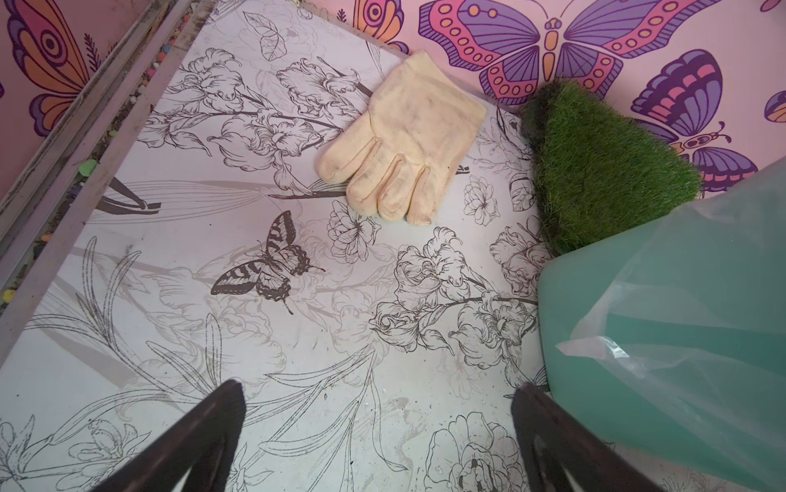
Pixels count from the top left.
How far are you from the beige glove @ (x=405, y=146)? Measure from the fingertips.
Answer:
About 28.0 cm.
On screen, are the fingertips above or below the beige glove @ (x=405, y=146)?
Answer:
Below.
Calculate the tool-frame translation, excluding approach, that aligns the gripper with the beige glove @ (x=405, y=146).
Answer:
Right by 3.0 cm and up by 3.4 cm.
